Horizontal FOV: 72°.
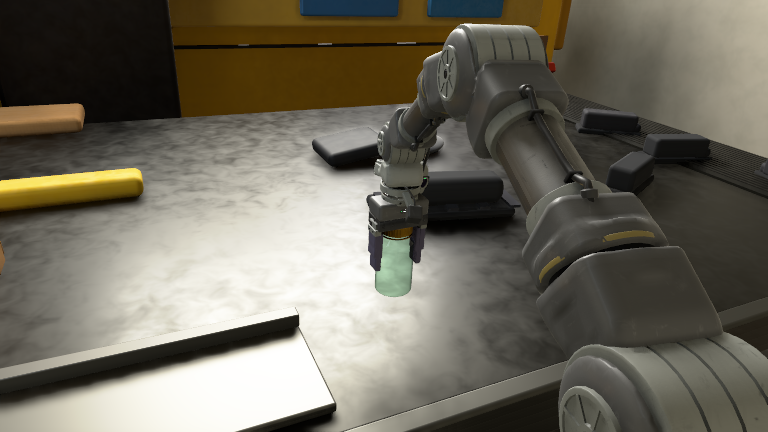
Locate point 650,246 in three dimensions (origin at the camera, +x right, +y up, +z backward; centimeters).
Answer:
(18.6, -2.1, -37.0)

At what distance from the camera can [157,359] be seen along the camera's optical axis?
87.0 cm

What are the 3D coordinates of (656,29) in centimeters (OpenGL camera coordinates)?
(216.8, 148.4, -421.6)

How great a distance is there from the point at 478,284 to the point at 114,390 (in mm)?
718

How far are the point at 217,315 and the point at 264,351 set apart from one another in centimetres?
16.6

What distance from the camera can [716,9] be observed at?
3.77m

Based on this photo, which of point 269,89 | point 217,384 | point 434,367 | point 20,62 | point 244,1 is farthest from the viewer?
point 269,89

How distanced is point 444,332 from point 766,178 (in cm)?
149.4

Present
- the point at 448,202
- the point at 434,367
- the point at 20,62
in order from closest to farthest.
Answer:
the point at 434,367 → the point at 448,202 → the point at 20,62

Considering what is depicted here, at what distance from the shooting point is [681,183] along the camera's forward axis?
1786 mm

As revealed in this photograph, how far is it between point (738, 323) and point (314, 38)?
263.5 centimetres

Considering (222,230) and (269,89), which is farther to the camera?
(269,89)

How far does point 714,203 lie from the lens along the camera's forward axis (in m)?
1.64

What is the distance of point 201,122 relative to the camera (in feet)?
7.05

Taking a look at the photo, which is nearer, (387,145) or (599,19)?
(387,145)

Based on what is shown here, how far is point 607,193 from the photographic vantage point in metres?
0.40

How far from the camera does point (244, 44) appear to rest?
295.4cm

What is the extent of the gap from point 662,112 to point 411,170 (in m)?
4.11

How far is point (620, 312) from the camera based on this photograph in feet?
1.08

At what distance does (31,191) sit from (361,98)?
2271 mm

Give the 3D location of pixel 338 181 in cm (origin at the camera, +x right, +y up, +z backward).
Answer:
(-14.2, 10.8, -165.2)

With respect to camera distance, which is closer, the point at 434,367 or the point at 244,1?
the point at 434,367

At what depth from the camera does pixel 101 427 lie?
742 millimetres
